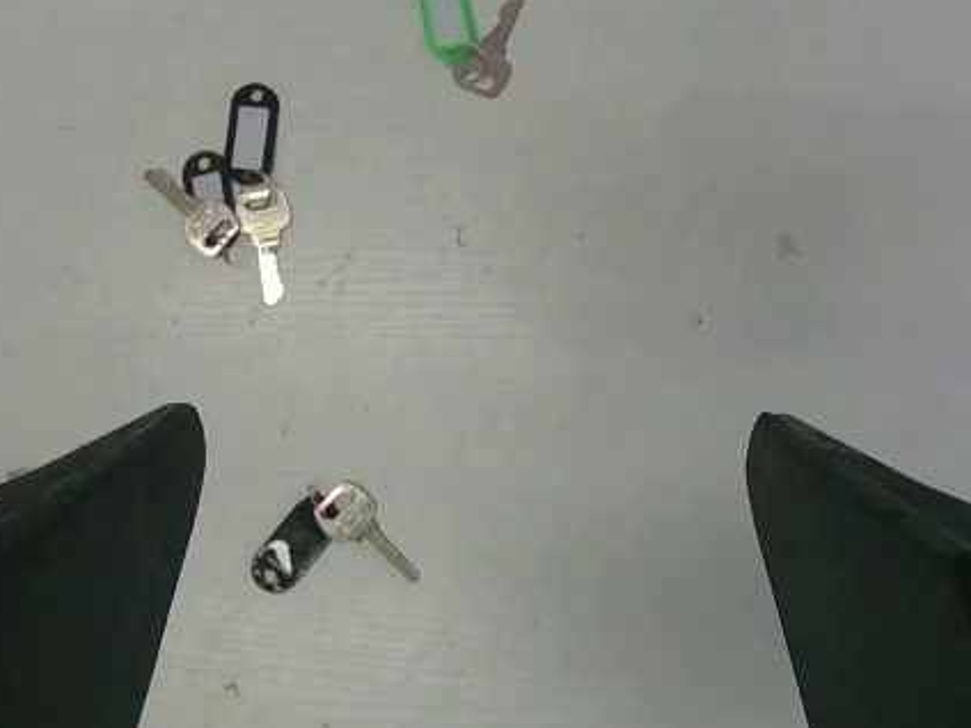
Question: Estimate how much forward motion is left before the fingertips draw even with the small silver key seen at [214, 227].
1) 2.3 inches
2) 4.4 inches
3) 8.5 inches
Answer: 3

Question: How far in the gripper's pointing direction does the green tag seen at [447, 21] lie beyond the fingertips?
1) 11.4 inches
2) 21.5 inches
3) 76.6 inches
4) 40.5 inches
Answer: 1

Question: Please say if the small silver key seen at [214, 227] is on the left or right of the tool.
1) right
2) left
Answer: 2

Question: Is the gripper lined up with the green tag seen at [447, 21] to within 2 inches?
1) No
2) Yes
Answer: 1

